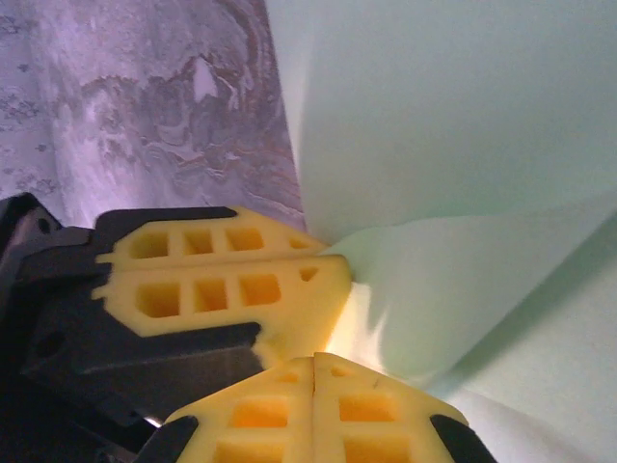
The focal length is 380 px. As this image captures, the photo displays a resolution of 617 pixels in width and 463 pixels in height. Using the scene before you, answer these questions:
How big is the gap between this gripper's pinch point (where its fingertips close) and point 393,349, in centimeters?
2.4

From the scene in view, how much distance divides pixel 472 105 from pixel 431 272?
39mm

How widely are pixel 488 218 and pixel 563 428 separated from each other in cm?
4.6

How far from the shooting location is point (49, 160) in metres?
0.57

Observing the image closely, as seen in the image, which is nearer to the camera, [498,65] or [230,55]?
[498,65]

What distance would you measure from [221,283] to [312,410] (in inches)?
1.66

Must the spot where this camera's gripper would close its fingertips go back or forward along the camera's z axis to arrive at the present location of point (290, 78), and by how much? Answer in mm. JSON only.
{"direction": "forward", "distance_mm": 27}

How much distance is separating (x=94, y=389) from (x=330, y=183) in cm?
8.0

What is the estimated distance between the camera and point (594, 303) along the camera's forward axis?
0.223 feet

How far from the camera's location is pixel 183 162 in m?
0.20

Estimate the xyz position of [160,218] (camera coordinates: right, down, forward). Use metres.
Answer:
(-0.044, -0.004, 0.110)

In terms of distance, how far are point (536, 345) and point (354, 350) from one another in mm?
48

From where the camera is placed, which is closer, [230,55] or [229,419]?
[229,419]

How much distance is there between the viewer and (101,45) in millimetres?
269

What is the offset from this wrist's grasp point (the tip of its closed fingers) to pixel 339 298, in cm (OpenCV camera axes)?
(0.7, -1.7, 1.3)

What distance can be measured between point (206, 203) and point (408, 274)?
119 millimetres

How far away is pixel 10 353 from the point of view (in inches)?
3.15

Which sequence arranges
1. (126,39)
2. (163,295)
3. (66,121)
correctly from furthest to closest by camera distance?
(66,121), (126,39), (163,295)

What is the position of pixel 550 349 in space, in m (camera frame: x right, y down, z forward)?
(0.049, 0.024, 0.075)

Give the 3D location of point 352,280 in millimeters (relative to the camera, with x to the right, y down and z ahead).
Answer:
(12, 14, 110)

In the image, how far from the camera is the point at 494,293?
0.267ft

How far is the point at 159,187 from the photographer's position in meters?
0.23

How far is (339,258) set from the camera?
4.23 inches

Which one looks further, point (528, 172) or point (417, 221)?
point (417, 221)

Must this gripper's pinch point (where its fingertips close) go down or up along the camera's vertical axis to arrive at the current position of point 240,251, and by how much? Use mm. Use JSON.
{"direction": "up", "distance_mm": 30}

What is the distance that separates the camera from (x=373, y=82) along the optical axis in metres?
0.10

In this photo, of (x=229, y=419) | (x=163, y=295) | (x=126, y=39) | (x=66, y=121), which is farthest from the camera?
(x=66, y=121)
